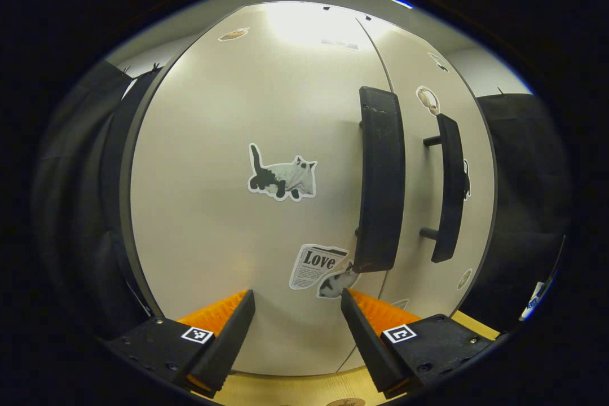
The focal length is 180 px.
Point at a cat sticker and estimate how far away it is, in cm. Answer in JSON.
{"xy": [282, 178], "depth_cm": 13.3}
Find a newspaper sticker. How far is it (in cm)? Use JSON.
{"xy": [312, 265], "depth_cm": 14.3}
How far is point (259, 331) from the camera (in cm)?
14.9
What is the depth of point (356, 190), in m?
0.140
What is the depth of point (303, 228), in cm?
13.9
